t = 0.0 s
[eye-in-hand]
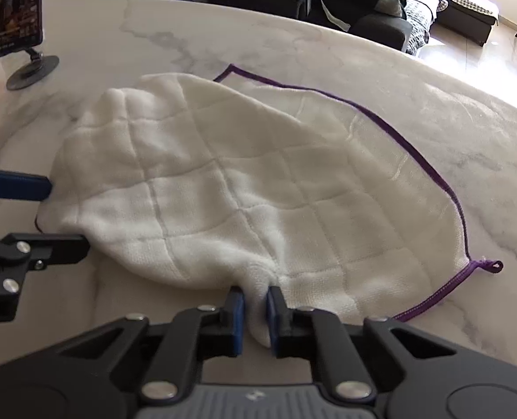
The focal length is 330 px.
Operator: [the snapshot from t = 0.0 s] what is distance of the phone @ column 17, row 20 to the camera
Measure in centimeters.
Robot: 26 centimeters
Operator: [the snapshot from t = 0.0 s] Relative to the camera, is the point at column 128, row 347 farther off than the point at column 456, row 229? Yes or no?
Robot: no
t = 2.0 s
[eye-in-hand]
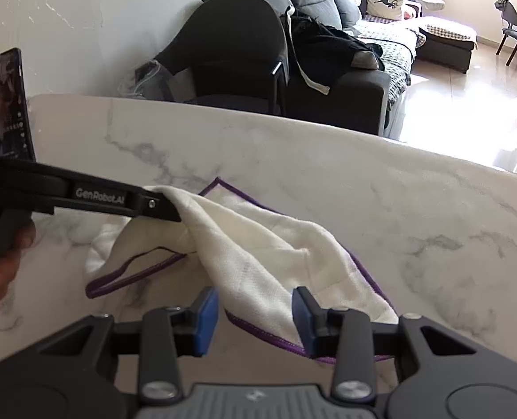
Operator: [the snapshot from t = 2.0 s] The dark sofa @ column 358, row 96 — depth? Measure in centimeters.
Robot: 106 centimeters
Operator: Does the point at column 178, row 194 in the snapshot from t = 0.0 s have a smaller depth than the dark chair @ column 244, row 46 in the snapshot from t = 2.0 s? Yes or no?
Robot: yes
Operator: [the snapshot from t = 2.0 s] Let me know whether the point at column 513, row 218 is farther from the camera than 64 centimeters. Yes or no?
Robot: no
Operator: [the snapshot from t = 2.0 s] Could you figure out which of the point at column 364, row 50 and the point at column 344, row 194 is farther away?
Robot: the point at column 364, row 50
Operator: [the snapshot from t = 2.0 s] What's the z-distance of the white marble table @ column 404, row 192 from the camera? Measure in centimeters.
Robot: 34 centimeters
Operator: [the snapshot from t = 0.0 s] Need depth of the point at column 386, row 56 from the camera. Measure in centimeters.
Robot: 36 centimeters
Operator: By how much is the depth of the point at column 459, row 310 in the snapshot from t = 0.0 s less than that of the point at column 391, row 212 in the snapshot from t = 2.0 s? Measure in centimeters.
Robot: 15 centimeters
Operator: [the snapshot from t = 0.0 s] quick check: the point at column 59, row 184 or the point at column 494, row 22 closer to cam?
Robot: the point at column 59, row 184
